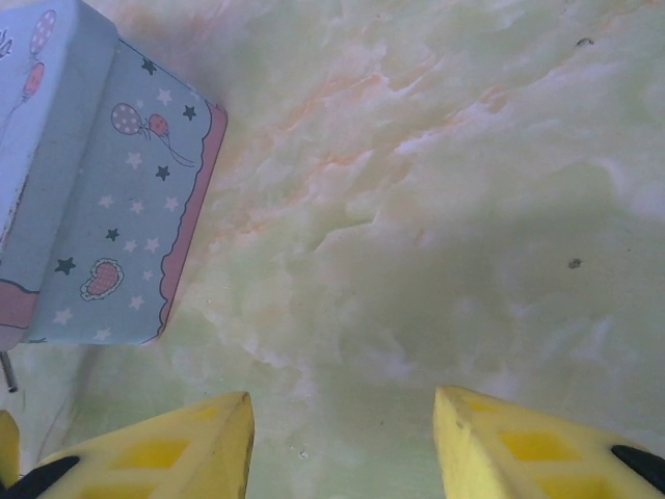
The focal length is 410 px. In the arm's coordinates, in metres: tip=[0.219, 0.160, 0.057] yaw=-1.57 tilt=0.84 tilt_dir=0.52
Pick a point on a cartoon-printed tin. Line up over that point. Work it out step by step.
Cartoon-printed tin: at (111, 142)
Where the gripper would land: (411, 394)
Gap right in the image ≈ -0.095 m
Gap up in the image ≈ 0.094 m
Image right, in the arm's axes = (cos(yaw), sin(yaw)) = (cos(-1.57), sin(-1.57)) = (0.001, -1.000)
Image up, in the arm's axes = (-sin(yaw), cos(yaw)) = (1.000, 0.001)
Move = gap right × image right + gap up × image up = -0.095 × (0.001, -1.000) + 0.094 × (1.000, 0.001) = (0.094, 0.095) m
Goal = tip + move = (0.219, 0.160) + (0.094, 0.095) = (0.313, 0.255) m
Distance to move = √(0.094² + 0.095²) = 0.134 m
Lined up already (within 0.02 m)? 0.134 ≥ 0.02, so no
